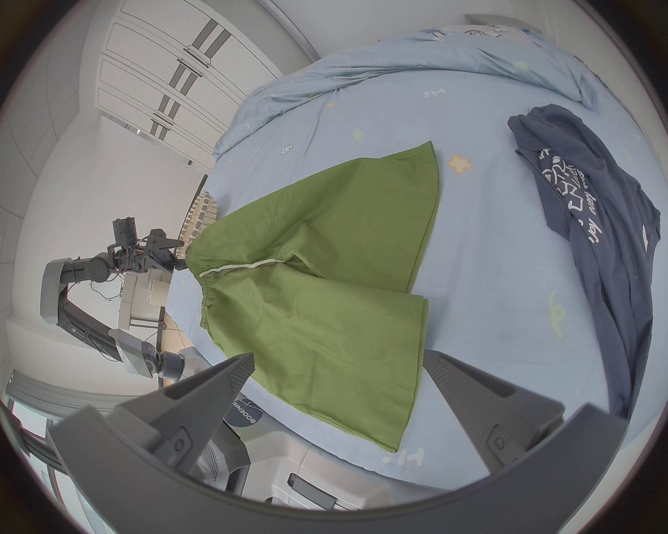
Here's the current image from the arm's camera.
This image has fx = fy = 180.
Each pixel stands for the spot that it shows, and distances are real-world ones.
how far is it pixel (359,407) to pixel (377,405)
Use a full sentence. The real-world distance between pixel (359,407) and pixel (377,405) is approximately 2.5 cm.
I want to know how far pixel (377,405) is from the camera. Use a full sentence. The z-distance from the camera to pixel (377,405) is 17.7 cm.
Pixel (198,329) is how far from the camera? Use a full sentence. From the viewpoint of this photo, pixel (198,329) is 46.1 cm away.
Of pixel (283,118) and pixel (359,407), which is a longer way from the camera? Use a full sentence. Of pixel (283,118) and pixel (359,407), the more remote from the camera is pixel (283,118).
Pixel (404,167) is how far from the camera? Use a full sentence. In this image, the depth of pixel (404,167) is roughly 23.2 cm.
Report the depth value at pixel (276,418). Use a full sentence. Looking through the camera, pixel (276,418) is about 24.9 cm away.
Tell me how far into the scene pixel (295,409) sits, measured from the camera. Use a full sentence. The depth at pixel (295,409) is 23.7 cm.
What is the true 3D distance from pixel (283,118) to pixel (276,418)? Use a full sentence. As the crow flies, pixel (283,118) to pixel (276,418) is 92.2 cm.
